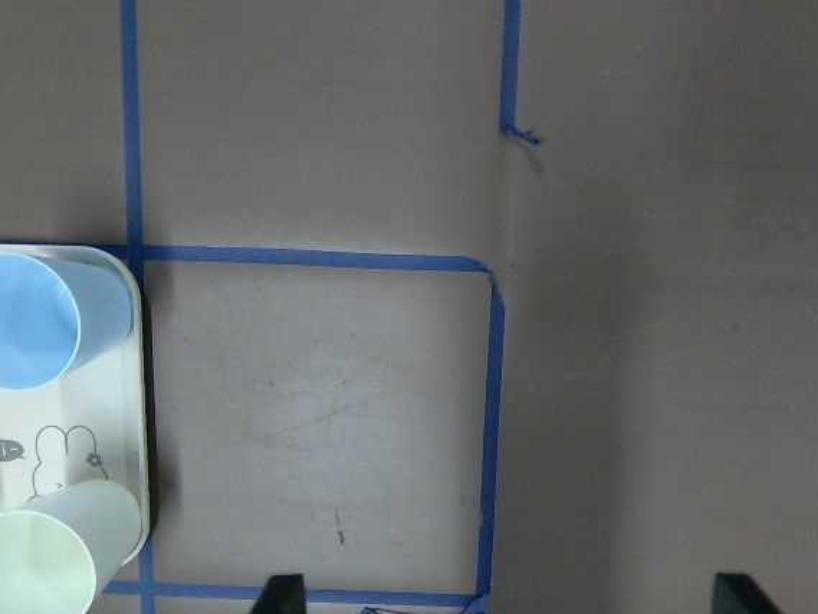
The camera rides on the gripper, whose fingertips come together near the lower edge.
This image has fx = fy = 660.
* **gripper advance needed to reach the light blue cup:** 28.4 cm
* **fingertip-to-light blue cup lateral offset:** Left by 29.3 cm
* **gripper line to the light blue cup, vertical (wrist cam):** Up by 3.7 cm
